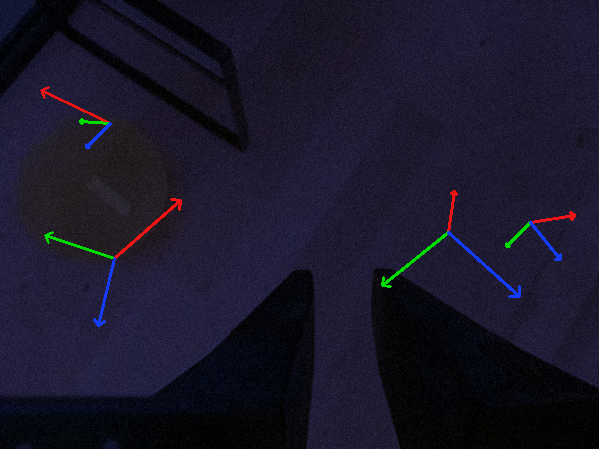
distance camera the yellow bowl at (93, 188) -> 431 millimetres
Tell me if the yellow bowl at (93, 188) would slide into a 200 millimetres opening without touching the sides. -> Yes
